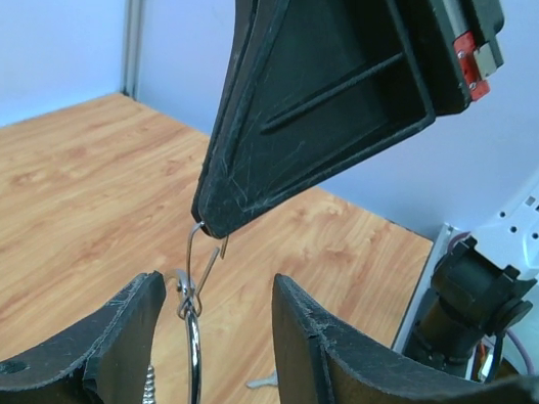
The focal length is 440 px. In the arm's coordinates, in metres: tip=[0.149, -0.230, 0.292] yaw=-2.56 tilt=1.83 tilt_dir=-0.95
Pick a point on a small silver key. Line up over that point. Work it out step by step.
Small silver key: at (267, 383)
Going straight down, the gripper lands at: (212, 283)
Gap right in the picture ≈ 0.098 m
Gap up in the picture ≈ 0.168 m (measured parallel to the ground, though from here the point appears below the landing spot)
Picture right, in the arm's axes = (cos(yaw), sin(yaw)) = (cos(-2.56), sin(-2.56)) = (-0.836, -0.549)
Picture up, in the arm's axes = (-sin(yaw), cos(yaw)) = (0.549, -0.836)
Move = gap right * picture right + gap up * picture up = 0.098 * (-0.836, -0.549) + 0.168 * (0.549, -0.836) = (0.010, -0.194) m
Goal = tip + move = (0.149, -0.230) + (0.010, -0.194) = (0.159, -0.424) m
Length of the move = sqrt(0.010^2 + (-0.194)^2) = 0.194 m
Lined up already (within 0.02 m)? 0.194 >= 0.02, so no
